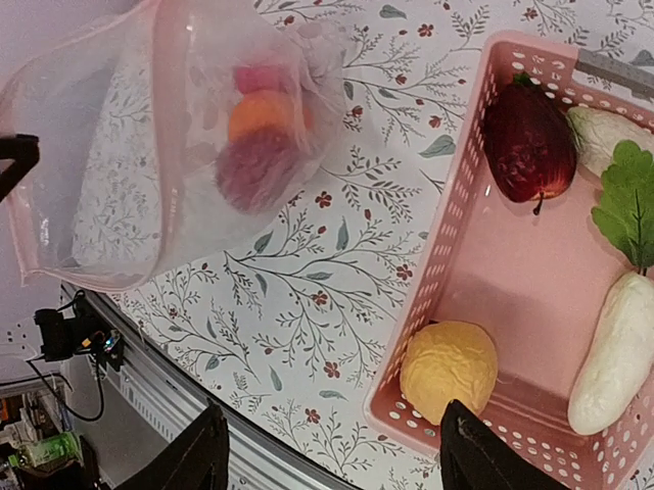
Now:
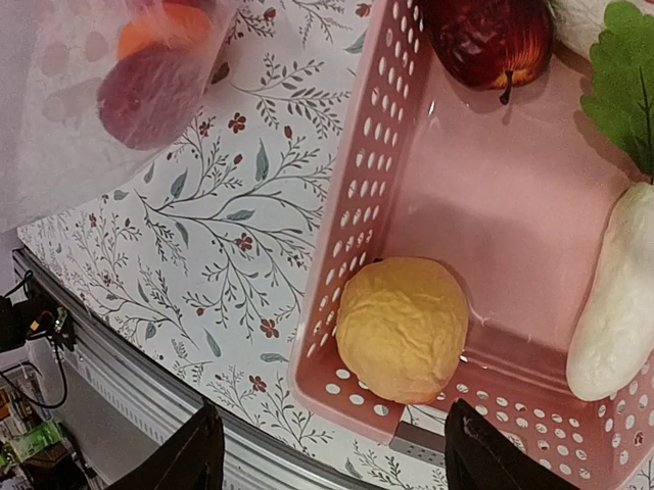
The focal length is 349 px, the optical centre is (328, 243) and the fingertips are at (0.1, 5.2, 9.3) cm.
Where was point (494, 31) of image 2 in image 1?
[535, 166]
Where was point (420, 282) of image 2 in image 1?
[467, 339]
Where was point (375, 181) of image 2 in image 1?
[440, 264]
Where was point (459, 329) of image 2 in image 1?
[492, 373]
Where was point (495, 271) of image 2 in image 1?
[518, 334]
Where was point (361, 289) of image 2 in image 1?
[425, 342]
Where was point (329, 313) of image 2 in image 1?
[397, 359]
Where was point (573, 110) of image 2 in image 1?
[586, 216]
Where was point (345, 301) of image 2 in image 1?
[412, 350]
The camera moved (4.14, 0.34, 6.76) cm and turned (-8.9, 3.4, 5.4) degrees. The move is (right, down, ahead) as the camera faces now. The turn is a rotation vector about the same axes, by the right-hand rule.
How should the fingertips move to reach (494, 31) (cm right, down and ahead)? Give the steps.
Match in image 1: (535, 166)
Lens distortion: too large to triangulate
Depth by eye ≈ 12.5 cm
Right of the camera ≈ 7.5 cm
Down from the camera ≈ -9.6 cm
From the fingertips = (right, down, depth) - fingertips = (7.5, -9.6, 12.5) - (0.1, 5.2, 9.3) = (7.4, -14.8, 3.2) cm
Between the fingers? no
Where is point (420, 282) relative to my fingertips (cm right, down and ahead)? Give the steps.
Match in image 1: (467, 339)
Lens distortion: too large to triangulate
Depth by eye ≈ 16.4 cm
Right of the camera = (x - centre x) · depth / focal length = (420 - 328) · 16.4 / 349 = 4.3 cm
Down from the camera = (y - centre y) · depth / focal length = (282 - 243) · 16.4 / 349 = 1.8 cm
From the fingertips = (right, down, depth) - fingertips = (4.3, 1.8, 16.4) - (0.1, 5.2, 9.3) = (4.2, -3.4, 7.1) cm
Between the fingers? no
